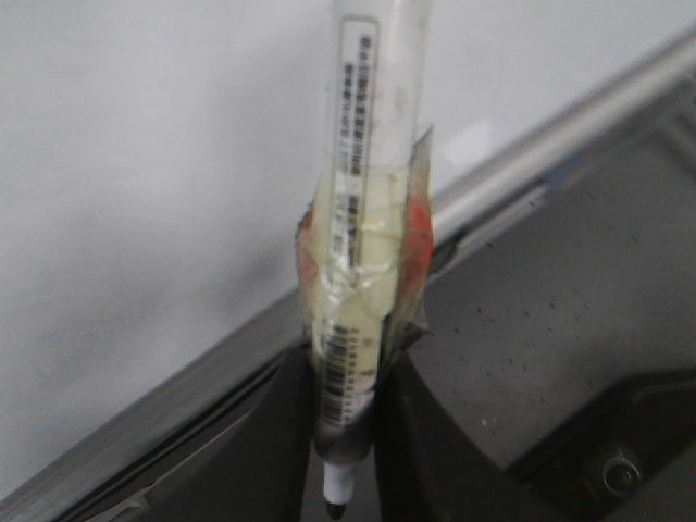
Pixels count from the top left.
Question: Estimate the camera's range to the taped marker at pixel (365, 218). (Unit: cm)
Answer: Measured from the camera, the taped marker at pixel (365, 218) is 8.7 centimeters away.

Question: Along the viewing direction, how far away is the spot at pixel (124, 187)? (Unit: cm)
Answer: The depth at the spot at pixel (124, 187) is 14.6 centimeters.

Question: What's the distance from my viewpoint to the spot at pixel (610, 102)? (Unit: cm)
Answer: The spot at pixel (610, 102) has a depth from the camera of 20.1 centimeters.

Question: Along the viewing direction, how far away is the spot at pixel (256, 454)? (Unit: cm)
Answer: The distance between the lens and the spot at pixel (256, 454) is 7.5 centimeters.

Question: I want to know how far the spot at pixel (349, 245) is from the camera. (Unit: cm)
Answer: The depth at the spot at pixel (349, 245) is 8.9 centimeters.

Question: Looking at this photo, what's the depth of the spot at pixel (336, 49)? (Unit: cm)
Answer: The spot at pixel (336, 49) lies at roughly 7.8 centimeters from the camera.

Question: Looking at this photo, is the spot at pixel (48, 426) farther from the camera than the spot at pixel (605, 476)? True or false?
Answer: False

